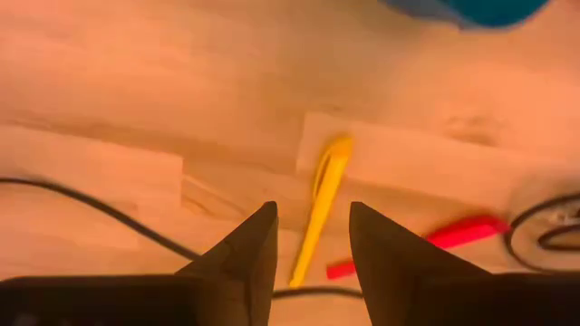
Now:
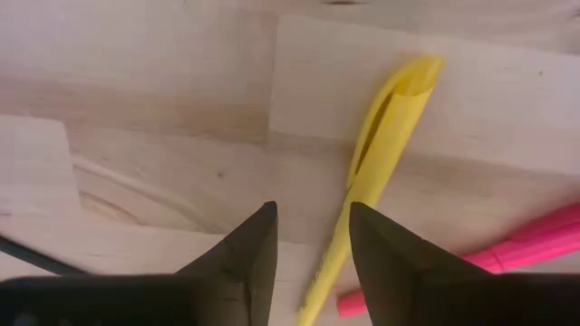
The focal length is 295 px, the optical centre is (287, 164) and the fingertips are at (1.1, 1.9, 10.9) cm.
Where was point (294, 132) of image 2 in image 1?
[308, 170]
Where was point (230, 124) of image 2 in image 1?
[274, 163]
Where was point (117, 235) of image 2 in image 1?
[197, 223]
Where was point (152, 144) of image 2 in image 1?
[230, 171]
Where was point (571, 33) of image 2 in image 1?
[448, 129]
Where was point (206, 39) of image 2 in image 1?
[266, 122]
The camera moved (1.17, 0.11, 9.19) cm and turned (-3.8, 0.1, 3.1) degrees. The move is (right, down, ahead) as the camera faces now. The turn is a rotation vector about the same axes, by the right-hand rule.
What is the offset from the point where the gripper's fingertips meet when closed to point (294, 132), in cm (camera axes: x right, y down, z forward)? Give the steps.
Match in image 1: (308, 170)
Lens distortion: small
With the camera's turn undone = (308, 170) rotated by (3.8, -0.1, -3.1) degrees = (307, 149)
Shift in y = 149 - 132 = 17 px
Pixels from centre = 149 - 164 = -15 px
Depth = (focal length * move down - pixels from centre * move ahead) / shift = (295 * 0.11 - (-15) * 9.19) / 17 = (32.45 - (-137.85)) / 17 = 170.3 / 17 = 10.0 cm
Right of the camera = (x - centre x) * depth / focal length = (294 - 287) * 10.0 / 295 = 0.2 cm
Down from the camera = (y - centre y) * depth / focal length = (132 - 164) * 10.0 / 295 = -1.1 cm
From the fingertips = (right, down, depth) - fingertips = (0.2, -1.1, 10.0) - (1.1, 1.9, 10.9) = (-0.9, -3.0, -0.9) cm
Is that point where the fingertips would close? no
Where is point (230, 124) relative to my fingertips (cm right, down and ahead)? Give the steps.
Match in image 1: (274, 163)
Lens distortion: small
With the camera's turn undone = (274, 163) rotated by (3.8, -0.1, -3.1) degrees = (273, 144)
Shift in x = 273 - 230 = 43 px
Pixels from centre = 273 - 287 = -14 px
Depth = (focal length * move right - pixels from centre * move ahead) / shift = (295 * 1.17 - (-14) * 9.19) / 43 = (345.15 - (-128.66)) / 43 = 473.81 / 43 = 11.0 cm
Right of the camera = (x - centre x) * depth / focal length = (230 - 287) * 11.0 / 295 = -2.1 cm
Down from the camera = (y - centre y) * depth / focal length = (124 - 164) * 11.0 / 295 = -1.5 cm
From the fingertips = (right, down, depth) - fingertips = (-2.1, -1.5, 11.0) - (1.1, 1.9, 10.9) = (-3.2, -3.4, 0.1) cm
Is that point where the fingertips would close? no
